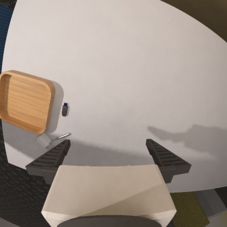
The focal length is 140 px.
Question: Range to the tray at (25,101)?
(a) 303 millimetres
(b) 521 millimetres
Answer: (a) 303 millimetres

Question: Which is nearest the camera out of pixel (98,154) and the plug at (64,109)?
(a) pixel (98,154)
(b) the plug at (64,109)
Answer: (b) the plug at (64,109)

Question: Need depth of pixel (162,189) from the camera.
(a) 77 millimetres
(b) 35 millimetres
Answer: (a) 77 millimetres

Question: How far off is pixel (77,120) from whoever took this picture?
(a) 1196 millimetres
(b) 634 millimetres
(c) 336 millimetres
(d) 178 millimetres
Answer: (c) 336 millimetres

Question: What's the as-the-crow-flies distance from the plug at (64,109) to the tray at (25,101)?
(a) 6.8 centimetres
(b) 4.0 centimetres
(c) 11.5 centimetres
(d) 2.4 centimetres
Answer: (c) 11.5 centimetres

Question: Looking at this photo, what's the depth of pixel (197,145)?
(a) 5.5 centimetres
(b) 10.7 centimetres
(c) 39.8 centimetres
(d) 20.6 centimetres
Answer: (c) 39.8 centimetres

